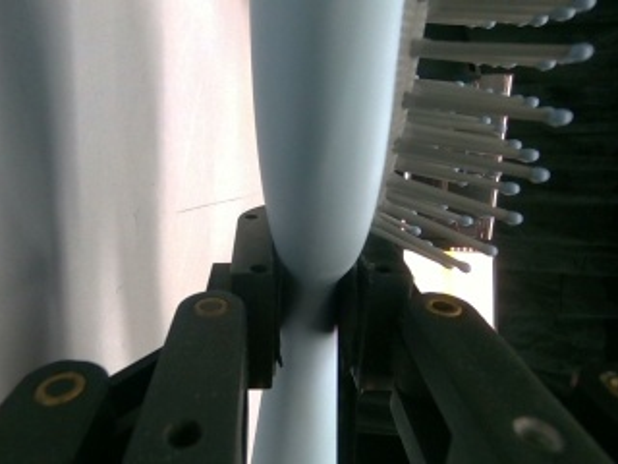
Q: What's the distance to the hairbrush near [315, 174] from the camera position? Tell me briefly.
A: 6.9 cm, roughly.
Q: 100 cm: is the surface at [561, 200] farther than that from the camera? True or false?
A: true
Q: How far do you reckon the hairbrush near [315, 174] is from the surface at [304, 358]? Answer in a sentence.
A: My estimate is 4.3 cm.
